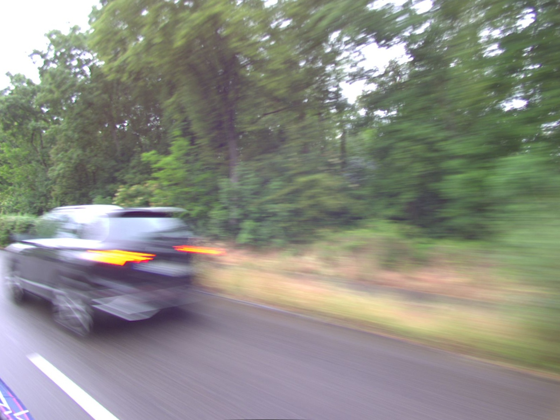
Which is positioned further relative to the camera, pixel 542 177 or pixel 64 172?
pixel 64 172

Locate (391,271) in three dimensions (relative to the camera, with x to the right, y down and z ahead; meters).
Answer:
(3.17, 1.70, 10.07)

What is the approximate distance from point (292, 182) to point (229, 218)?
3.35 meters

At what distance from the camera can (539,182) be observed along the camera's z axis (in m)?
9.09

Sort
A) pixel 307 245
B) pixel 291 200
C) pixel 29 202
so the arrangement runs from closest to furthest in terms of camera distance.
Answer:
pixel 307 245
pixel 291 200
pixel 29 202

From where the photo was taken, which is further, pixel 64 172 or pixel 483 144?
pixel 64 172

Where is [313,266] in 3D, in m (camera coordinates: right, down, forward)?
(1.01, 1.66, 10.59)

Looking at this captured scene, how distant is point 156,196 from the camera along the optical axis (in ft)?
69.7

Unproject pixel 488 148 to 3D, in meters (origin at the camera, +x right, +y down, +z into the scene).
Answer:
(6.19, -1.76, 10.56)

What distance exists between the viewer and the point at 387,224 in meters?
11.8

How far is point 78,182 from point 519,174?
107 ft

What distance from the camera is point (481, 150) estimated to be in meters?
10.6

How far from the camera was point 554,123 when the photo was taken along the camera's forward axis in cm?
999

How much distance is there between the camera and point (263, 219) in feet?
48.8

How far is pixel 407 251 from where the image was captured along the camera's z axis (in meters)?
10.1

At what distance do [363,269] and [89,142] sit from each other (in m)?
25.7

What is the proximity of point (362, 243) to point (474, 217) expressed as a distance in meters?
3.59

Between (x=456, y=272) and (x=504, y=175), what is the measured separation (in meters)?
2.73

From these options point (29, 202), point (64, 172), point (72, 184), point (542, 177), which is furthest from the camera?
point (29, 202)

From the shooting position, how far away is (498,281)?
8.36 m

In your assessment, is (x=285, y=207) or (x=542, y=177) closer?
(x=542, y=177)

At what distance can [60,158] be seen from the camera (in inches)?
1175

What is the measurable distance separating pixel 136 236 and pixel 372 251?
7.87 metres
